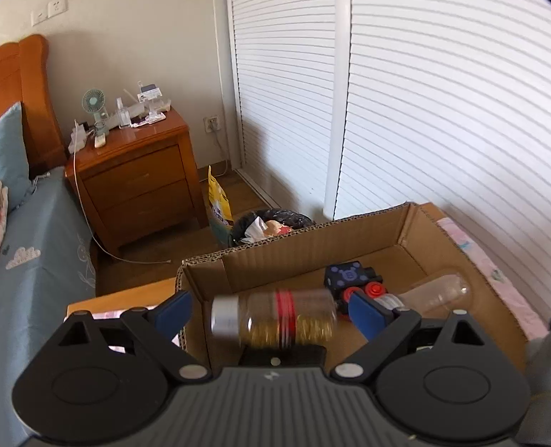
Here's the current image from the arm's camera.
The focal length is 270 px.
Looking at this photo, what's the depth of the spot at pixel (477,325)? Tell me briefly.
Looks like 2.8 inches.
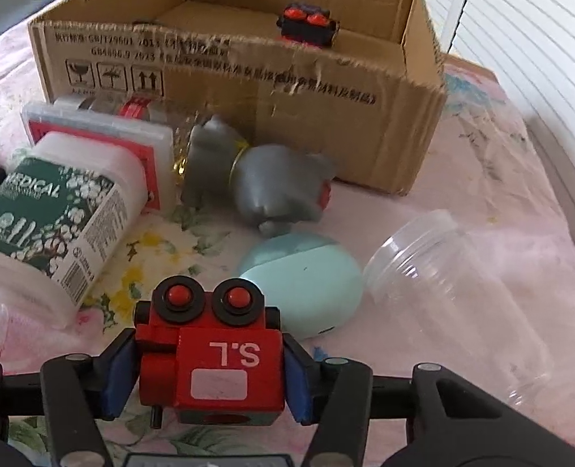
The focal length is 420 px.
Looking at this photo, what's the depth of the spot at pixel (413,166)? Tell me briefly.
Looks like 9.1 inches.
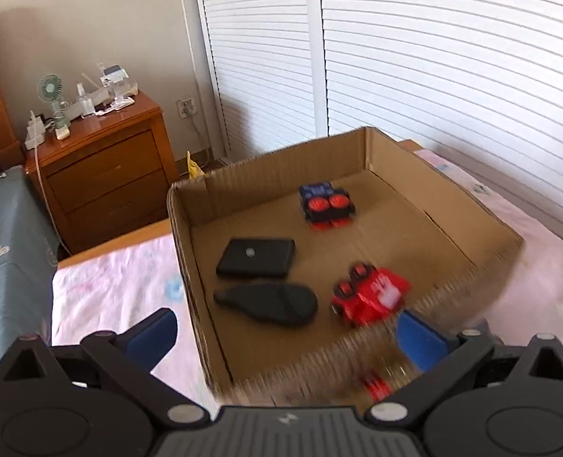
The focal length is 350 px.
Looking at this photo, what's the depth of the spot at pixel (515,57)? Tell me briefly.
Looks like 14.7 inches.
